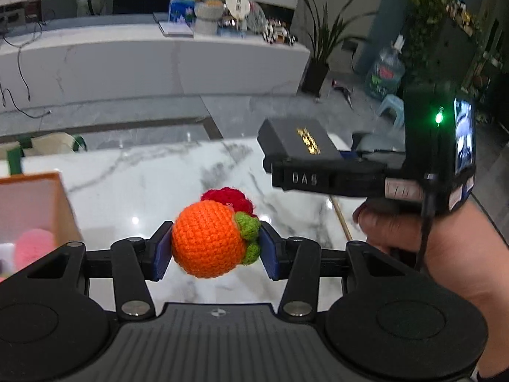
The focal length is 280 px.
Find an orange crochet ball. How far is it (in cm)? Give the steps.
Position in the image: (207, 242)
Opposite edges: (172, 251), (238, 228)
Span in pixels = √((238 - 172)² + (251 - 228)²) = 70 px
Physical span ≈ 3.3 cm
Distance = focal length · physical span / span in pixels = 280 · 3.3 / 70 = 13.2 cm
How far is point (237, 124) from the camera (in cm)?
128.4
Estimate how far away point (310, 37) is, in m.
1.492
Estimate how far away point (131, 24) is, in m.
1.247
